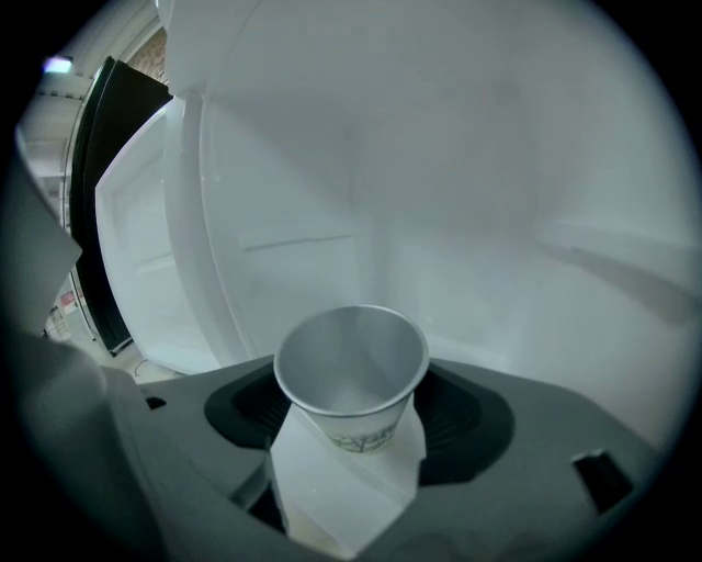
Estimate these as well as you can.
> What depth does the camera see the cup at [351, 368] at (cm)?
9.8 cm.
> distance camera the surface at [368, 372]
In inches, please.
3.9 in.
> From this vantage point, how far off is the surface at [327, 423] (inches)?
2.1 in.
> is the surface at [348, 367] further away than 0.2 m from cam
No.
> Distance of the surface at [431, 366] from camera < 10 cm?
Yes.
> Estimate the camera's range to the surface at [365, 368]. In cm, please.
9.8 cm.
